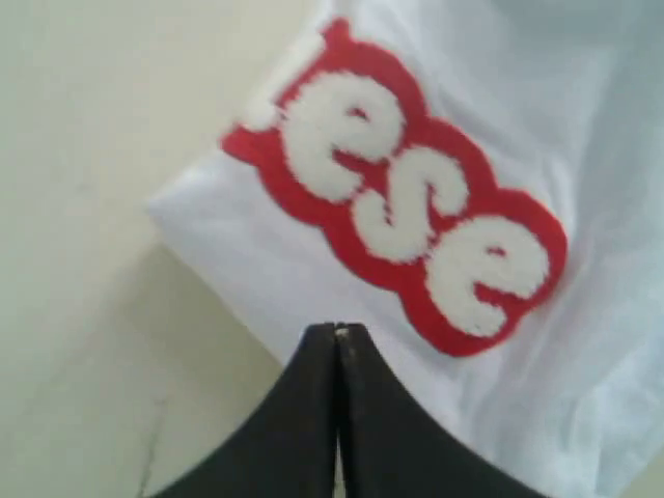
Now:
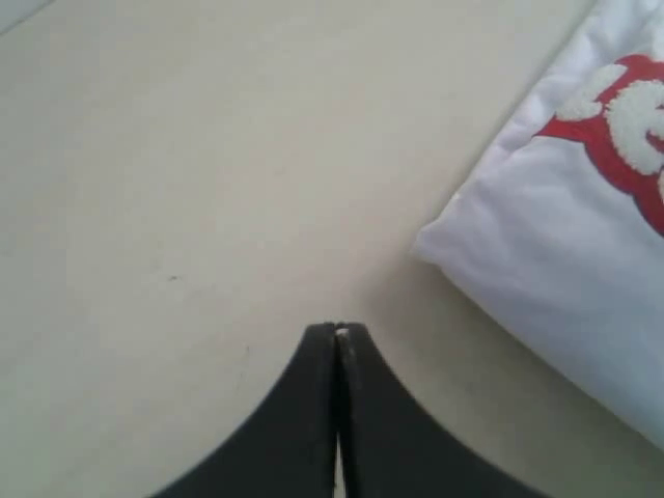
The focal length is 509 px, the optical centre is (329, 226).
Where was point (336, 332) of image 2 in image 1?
on the gripper
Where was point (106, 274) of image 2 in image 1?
[14, 189]
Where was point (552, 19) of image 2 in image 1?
out of view
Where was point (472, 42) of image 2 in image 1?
out of view
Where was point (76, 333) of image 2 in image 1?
out of view
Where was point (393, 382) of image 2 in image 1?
on the gripper
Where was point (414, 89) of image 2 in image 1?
out of view
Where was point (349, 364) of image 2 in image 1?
on the gripper
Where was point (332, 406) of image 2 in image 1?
on the gripper
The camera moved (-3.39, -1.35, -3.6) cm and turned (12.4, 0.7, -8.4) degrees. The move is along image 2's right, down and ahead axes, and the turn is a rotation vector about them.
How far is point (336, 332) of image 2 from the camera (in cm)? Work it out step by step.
Same point in image 1: it moves with the camera, so can't triangulate
Depth by eye ≈ 11.0 cm
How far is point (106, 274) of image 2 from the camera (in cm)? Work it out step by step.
Same point in image 1: (14, 189)
Lens distortion: small
Corrected for the turn = (14, 189) rotated by (-12.4, -0.7, 8.4) degrees = (7, 253)
Disparity in x = 7 - 106 = -99 px
Pixels from centre = 7 - 329 = -322 px
Depth = (focal length × move right - pixels from centre × move ahead) / disparity = (509 × (-3.39) - (-322) × (-3.6)) / (-99) = (-1725.51 - 1159.2) / (-99) = -2884.71 / (-99) = 29.1 cm
